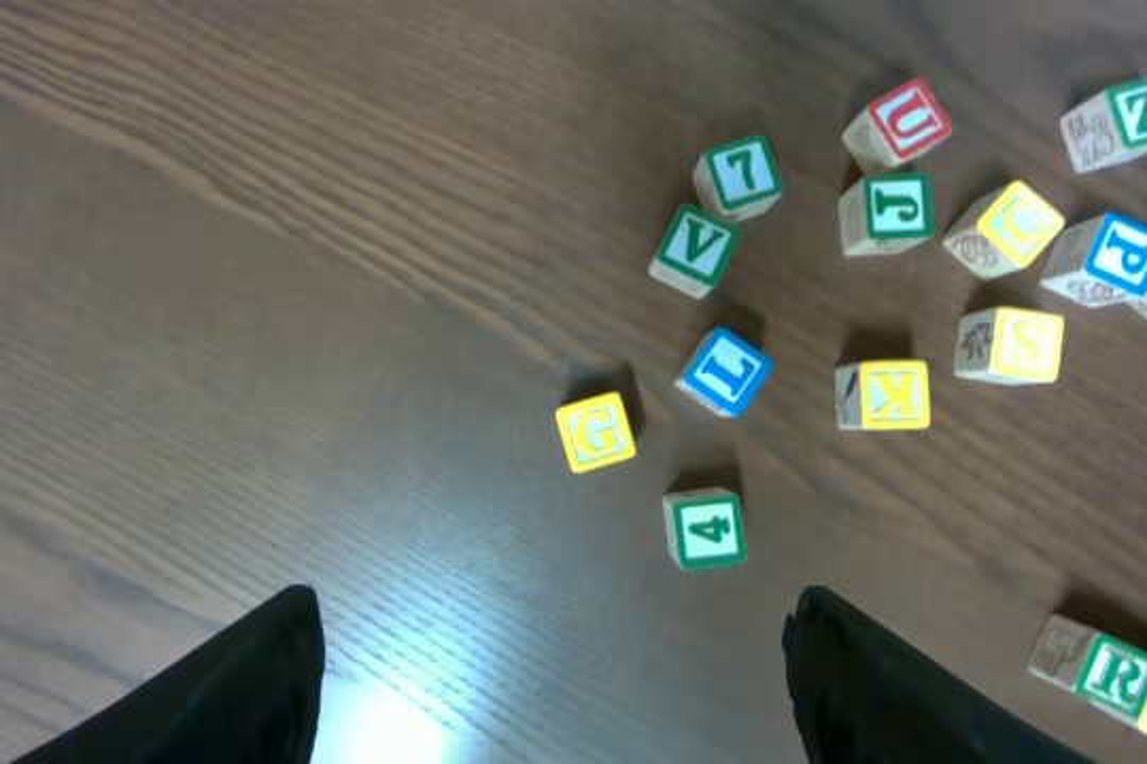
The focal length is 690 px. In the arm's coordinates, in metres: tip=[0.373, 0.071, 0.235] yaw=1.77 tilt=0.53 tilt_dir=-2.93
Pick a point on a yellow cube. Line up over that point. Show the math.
Yellow cube: at (593, 421)
Where the gripper would land: (550, 491)
Error right in the picture ~ 0.019 m
Error up in the picture ~ 0.034 m
Picture right, in the arm's axes = (cos(yaw), sin(yaw)) = (cos(1.77), sin(1.77)) = (-0.198, 0.980)
Picture up, in the arm's axes = (-sin(yaw), cos(yaw)) = (-0.980, -0.198)
Move = error right * picture right + error up * picture up = 0.019 * (-0.198, 0.980) + 0.034 * (-0.980, -0.198) = (-0.037, 0.012) m
Goal = tip + move = (0.373, 0.071) + (-0.037, 0.012) = (0.336, 0.083) m
Distance to move = sqrt((-0.037)**2 + 0.012**2) = 0.039 m
Lined up to begin with (within 0.02 m)? 0.039 >= 0.02, so no
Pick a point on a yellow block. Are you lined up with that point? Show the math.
Yellow block: at (1022, 221)
Where the gripper would land: (550, 491)
Error right in the picture ~ 0.213 m
Error up in the picture ~ 0.125 m
Picture right, in the arm's axes = (cos(yaw), sin(yaw)) = (cos(1.77), sin(1.77)) = (-0.198, 0.980)
Picture up, in the arm's axes = (-sin(yaw), cos(yaw)) = (-0.980, -0.198)
Move = error right * picture right + error up * picture up = 0.213 * (-0.198, 0.980) + 0.125 * (-0.980, -0.198) = (-0.165, 0.184) m
Goal = tip + move = (0.373, 0.071) + (-0.165, 0.184) = (0.208, 0.255) m
Distance to move = sqrt((-0.165)**2 + 0.184**2) = 0.247 m
Lined up (within 0.02 m)? 0.247 >= 0.02, so no
